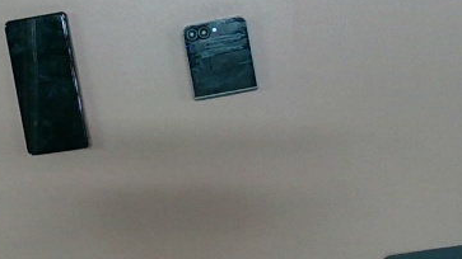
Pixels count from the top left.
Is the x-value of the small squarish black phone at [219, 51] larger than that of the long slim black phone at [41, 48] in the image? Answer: yes
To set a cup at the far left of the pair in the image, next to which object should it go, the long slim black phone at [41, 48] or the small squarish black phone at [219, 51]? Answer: the long slim black phone
